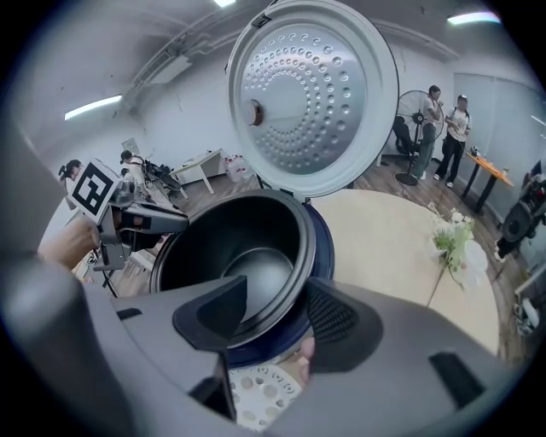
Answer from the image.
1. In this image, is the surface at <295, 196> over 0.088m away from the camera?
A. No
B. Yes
B. Yes
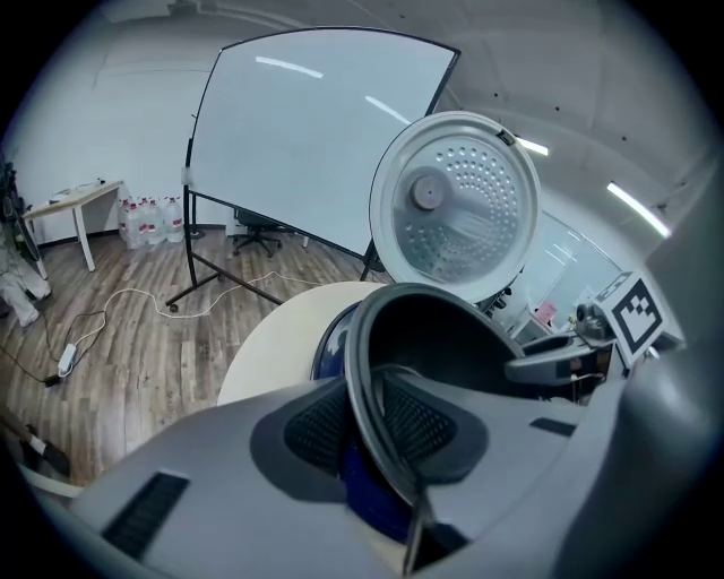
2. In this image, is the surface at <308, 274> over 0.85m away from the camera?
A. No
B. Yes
B. Yes
